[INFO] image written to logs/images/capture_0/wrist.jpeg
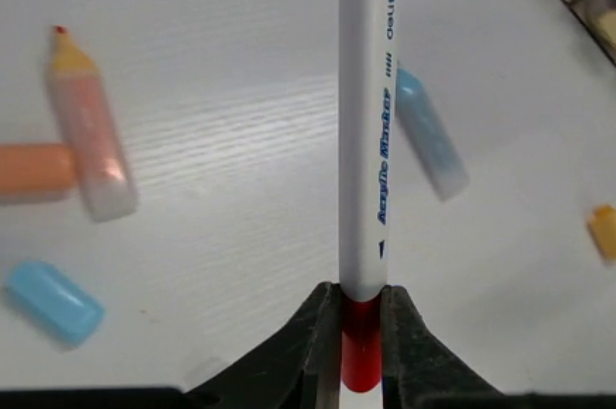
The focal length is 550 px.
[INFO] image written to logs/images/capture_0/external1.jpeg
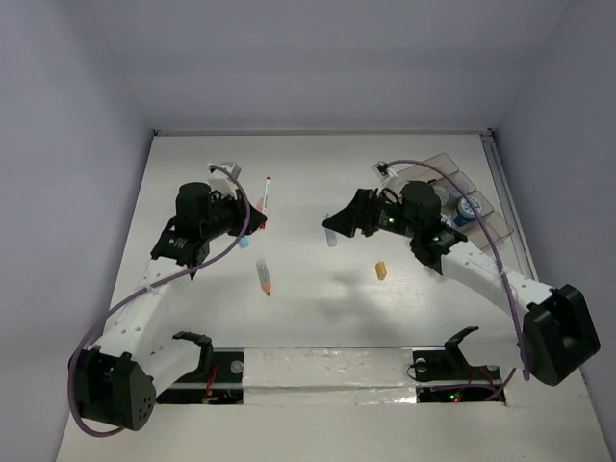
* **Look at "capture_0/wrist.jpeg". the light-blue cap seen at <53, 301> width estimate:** 2.7 centimetres
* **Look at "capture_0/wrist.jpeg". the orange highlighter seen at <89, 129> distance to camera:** 28.3 centimetres
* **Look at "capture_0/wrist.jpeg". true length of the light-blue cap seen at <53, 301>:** 4.6 centimetres
